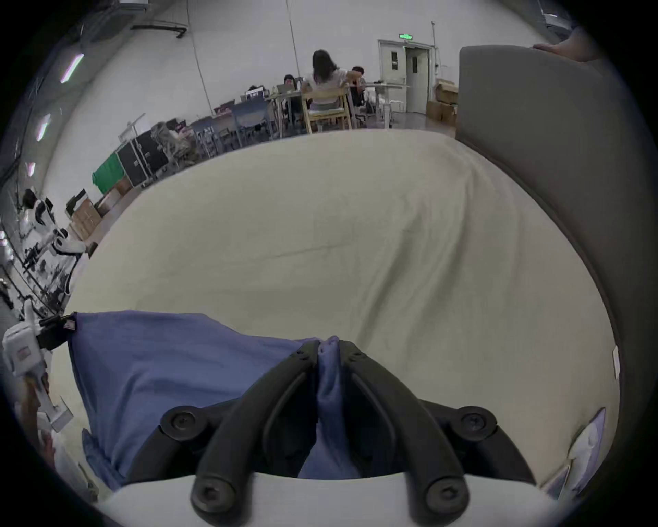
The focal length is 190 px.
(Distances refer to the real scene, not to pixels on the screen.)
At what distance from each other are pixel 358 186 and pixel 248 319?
35.9 centimetres

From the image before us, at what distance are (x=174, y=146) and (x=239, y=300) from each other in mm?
3895

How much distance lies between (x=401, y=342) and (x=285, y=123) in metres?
4.150

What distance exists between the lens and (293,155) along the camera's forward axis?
63.4 centimetres

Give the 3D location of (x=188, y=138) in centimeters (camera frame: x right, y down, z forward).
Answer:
(-259.5, -231.6, 250.3)

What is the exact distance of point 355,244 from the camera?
310 mm

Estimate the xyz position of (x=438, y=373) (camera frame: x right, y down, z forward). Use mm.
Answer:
(122, 123, 173)

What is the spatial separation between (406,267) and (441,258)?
6.3cm

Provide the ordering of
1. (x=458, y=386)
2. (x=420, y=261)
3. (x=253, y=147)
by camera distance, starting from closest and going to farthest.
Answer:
(x=458, y=386) < (x=420, y=261) < (x=253, y=147)

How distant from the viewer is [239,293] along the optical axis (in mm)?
275

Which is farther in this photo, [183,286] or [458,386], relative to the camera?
[183,286]

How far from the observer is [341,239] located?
32.0 cm

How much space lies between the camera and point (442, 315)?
0.215m

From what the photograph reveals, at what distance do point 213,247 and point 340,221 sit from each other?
0.852 feet

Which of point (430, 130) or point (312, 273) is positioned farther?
point (430, 130)

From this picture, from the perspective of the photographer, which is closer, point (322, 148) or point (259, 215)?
point (259, 215)

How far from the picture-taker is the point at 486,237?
0.284 meters

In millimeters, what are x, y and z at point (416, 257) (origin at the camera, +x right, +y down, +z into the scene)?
(133, -10, 276)

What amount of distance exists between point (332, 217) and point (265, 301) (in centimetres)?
19.6

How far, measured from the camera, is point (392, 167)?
0.480 m

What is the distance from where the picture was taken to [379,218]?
0.344m

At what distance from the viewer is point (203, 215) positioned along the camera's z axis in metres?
0.448

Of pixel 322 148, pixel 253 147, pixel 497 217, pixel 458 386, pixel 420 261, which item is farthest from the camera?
pixel 253 147
